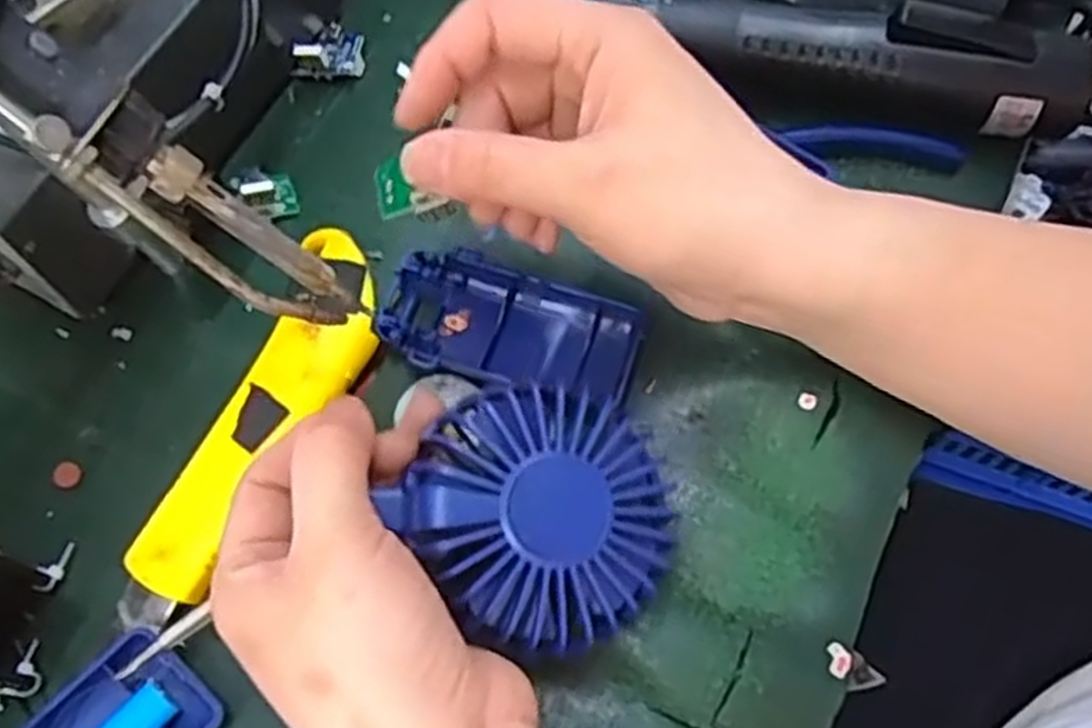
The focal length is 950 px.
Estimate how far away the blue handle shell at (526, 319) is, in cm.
35.6
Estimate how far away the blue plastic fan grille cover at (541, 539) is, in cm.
28.4
